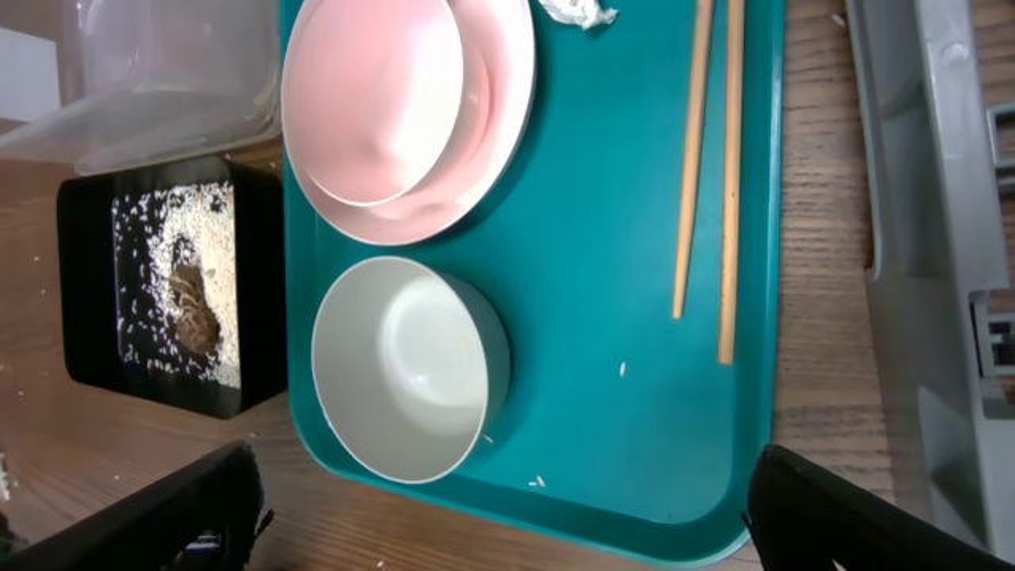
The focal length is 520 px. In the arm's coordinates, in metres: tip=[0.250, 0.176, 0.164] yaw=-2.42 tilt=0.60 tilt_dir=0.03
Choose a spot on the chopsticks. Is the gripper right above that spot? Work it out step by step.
Chopsticks: at (731, 162)
Where the gripper would land: (673, 337)
Gap right in the image ≈ 0.024 m
Gap up in the image ≈ 0.080 m
Image right, in the arm's axes = (cos(yaw), sin(yaw)) = (cos(-2.42), sin(-2.42)) = (-0.751, -0.661)
Image up, in the arm's axes = (-sin(yaw), cos(yaw)) = (0.661, -0.751)
Move = gap right × image right + gap up × image up = 0.024 × (-0.751, -0.661) + 0.080 × (0.661, -0.751) = (0.035, -0.076) m
Target = tip + move = (0.250, 0.176) + (0.035, -0.076) = (0.285, 0.100) m
Distance to move = √(0.035² + (-0.076)²) = 0.084 m
Lined up (within 0.02 m)? 0.084 ≥ 0.02, so no
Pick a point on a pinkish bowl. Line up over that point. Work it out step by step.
Pinkish bowl: at (373, 99)
Where the gripper would land: (673, 337)
Gap right in the image ≈ -0.180 m
Gap up in the image ≈ 0.134 m
Image right, in the arm's axes = (cos(yaw), sin(yaw)) = (cos(-2.42), sin(-2.42)) = (-0.751, -0.661)
Image up, in the arm's axes = (-sin(yaw), cos(yaw)) = (0.661, -0.751)
Move = gap right × image right + gap up × image up = -0.180 × (-0.751, -0.661) + 0.134 × (0.661, -0.751) = (0.224, 0.018) m
Target = tip + move = (0.250, 0.176) + (0.224, 0.018) = (0.474, 0.194) m
Distance to move = √(0.224² + 0.018²) = 0.225 m
Lined up before the move (within 0.02 m)? 0.225 ≥ 0.02, so no
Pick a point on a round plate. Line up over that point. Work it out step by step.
Round plate: at (500, 95)
Where the gripper would land: (673, 337)
Gap right in the image ≈ -0.086 m
Gap up in the image ≈ 0.121 m
Image right, in the arm's axes = (cos(yaw), sin(yaw)) = (cos(-2.42), sin(-2.42)) = (-0.751, -0.661)
Image up, in the arm's axes = (-sin(yaw), cos(yaw)) = (0.661, -0.751)
Move = gap right × image right + gap up × image up = -0.086 × (-0.751, -0.661) + 0.121 × (0.661, -0.751) = (0.145, -0.034) m
Target = tip + move = (0.250, 0.176) + (0.145, -0.034) = (0.395, 0.142) m
Distance to move = √(0.145² + (-0.034)²) = 0.149 m
Lined up before the move (within 0.02 m)? 0.149 ≥ 0.02, so no
